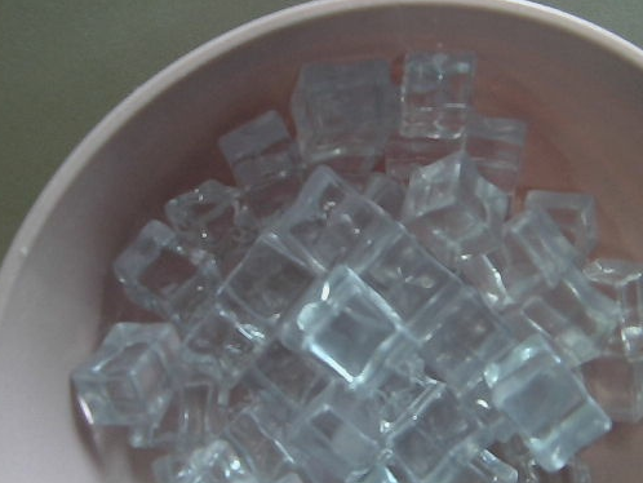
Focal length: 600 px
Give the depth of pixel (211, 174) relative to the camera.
~17.9 centimetres
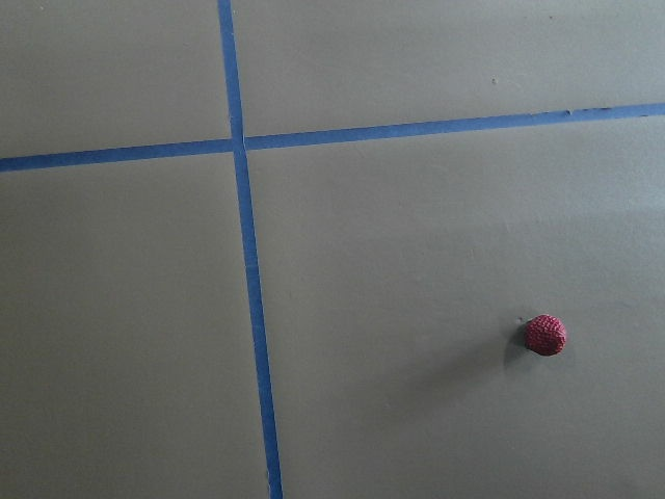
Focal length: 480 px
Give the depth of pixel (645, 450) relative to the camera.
~38.9 centimetres
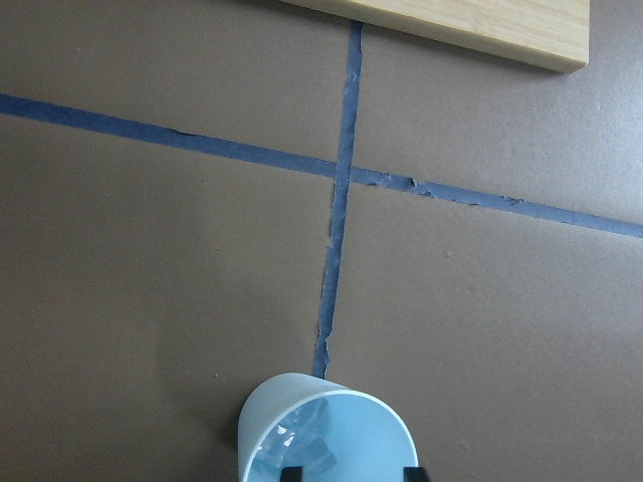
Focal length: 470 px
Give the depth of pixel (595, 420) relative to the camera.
~34.3 centimetres
